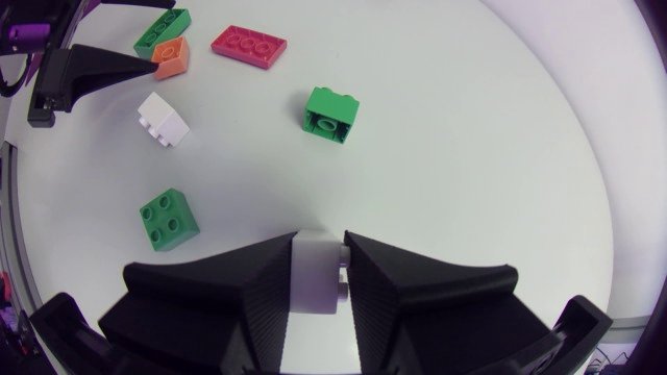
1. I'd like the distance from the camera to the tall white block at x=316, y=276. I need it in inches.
4.1 inches
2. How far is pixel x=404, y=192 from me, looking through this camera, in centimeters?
16.9 centimeters
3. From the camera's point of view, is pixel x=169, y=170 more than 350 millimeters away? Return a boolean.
False
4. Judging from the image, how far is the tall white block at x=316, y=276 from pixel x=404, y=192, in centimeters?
9.7 centimeters
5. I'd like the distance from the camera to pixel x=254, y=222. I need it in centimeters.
15.0 centimeters
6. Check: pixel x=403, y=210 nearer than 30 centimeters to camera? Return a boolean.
True
